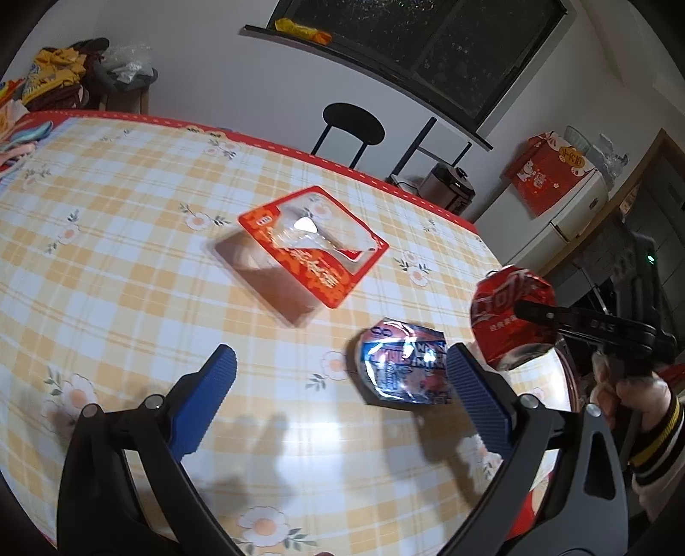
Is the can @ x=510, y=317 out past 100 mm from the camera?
Yep
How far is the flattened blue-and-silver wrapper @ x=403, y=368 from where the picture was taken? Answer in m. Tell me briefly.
The flattened blue-and-silver wrapper @ x=403, y=368 appears at a camera distance of 0.248 m.
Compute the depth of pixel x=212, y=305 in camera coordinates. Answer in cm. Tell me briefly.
From the lens, pixel x=212, y=305 is about 22.0 cm away.
